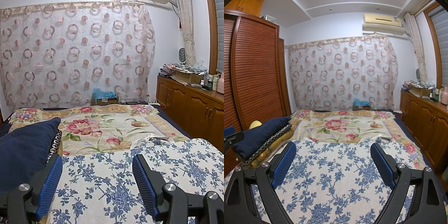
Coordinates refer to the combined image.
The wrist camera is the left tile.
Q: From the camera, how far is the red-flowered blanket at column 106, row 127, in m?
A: 1.2 m
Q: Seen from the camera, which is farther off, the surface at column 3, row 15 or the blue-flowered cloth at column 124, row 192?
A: the surface at column 3, row 15
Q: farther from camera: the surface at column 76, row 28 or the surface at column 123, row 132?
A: the surface at column 76, row 28
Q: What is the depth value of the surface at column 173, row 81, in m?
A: 1.9 m
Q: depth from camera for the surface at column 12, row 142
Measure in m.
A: 0.3 m
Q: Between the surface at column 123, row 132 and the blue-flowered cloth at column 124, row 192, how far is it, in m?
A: 0.8 m
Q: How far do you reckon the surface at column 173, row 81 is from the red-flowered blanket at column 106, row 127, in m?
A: 1.3 m
